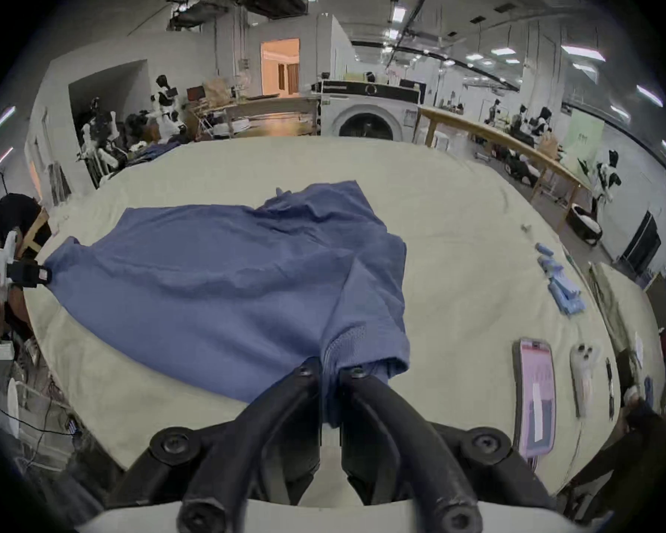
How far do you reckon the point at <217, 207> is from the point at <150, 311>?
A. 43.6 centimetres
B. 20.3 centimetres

B

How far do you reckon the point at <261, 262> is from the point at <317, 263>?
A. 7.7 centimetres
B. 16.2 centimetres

A

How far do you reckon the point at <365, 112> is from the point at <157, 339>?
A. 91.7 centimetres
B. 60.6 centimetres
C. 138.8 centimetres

C

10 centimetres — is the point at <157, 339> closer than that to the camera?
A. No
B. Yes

A

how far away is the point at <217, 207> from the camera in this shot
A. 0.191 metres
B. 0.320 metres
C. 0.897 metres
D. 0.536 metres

B

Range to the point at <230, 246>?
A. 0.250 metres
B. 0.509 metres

A

